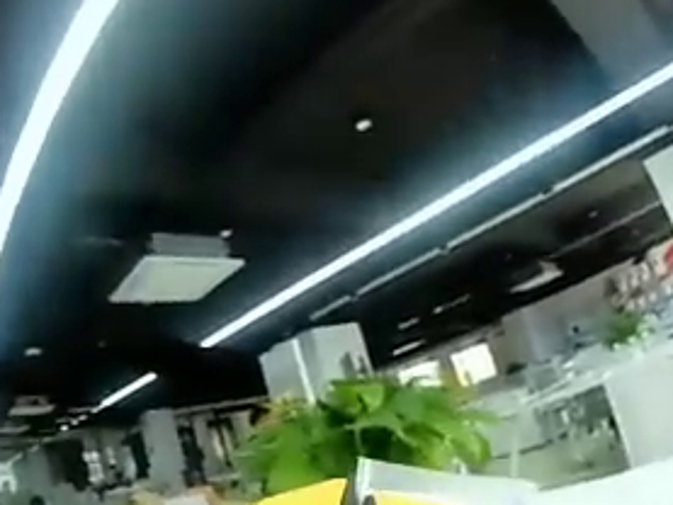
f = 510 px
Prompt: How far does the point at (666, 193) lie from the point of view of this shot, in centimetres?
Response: Maybe 435.3 cm.

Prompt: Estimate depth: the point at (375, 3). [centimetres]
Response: The depth is 231.7 cm.

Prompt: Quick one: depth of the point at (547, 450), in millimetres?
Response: Roughly 3708 mm from the viewpoint.

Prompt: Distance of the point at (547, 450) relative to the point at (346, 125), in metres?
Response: Roughly 2.963 m.

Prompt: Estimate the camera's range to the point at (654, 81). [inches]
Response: 125.0 in from the camera.

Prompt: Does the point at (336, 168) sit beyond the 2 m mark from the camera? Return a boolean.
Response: True

